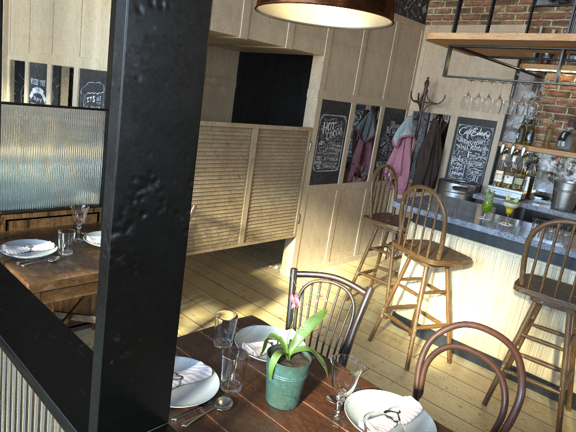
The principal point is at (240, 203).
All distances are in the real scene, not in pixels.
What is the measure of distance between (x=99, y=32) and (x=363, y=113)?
2707 mm

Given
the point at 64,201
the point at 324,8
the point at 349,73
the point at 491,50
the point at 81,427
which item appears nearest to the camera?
the point at 81,427

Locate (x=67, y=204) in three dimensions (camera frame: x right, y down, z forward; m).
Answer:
(-1.04, 0.01, 2.97)

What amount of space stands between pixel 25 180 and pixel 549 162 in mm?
4296

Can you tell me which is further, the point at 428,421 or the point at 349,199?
the point at 349,199

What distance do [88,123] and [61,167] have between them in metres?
0.30

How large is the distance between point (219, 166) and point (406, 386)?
1.94 m

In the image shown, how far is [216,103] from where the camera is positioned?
16.0ft

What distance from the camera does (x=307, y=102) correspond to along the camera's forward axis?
4.34 meters

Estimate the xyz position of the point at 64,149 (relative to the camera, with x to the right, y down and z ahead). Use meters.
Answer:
(-1.03, -0.31, 2.88)

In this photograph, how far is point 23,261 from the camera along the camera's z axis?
234 centimetres

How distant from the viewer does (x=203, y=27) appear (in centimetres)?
26

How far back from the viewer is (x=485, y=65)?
4763mm

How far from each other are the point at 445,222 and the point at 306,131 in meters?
1.61

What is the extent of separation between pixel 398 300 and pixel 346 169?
4.88 ft

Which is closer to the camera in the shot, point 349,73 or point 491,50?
point 491,50

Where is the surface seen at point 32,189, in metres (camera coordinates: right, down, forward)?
(-1.18, -0.08, 2.81)

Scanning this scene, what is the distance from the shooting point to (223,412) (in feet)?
4.73

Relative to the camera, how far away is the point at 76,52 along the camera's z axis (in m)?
3.25

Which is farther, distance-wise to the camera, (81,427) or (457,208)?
(457,208)

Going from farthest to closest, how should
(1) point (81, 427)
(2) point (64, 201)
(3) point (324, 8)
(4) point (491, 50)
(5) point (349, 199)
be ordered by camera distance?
(5) point (349, 199) > (4) point (491, 50) > (2) point (64, 201) > (3) point (324, 8) > (1) point (81, 427)

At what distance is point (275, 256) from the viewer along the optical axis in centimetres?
518

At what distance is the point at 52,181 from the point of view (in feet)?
9.43
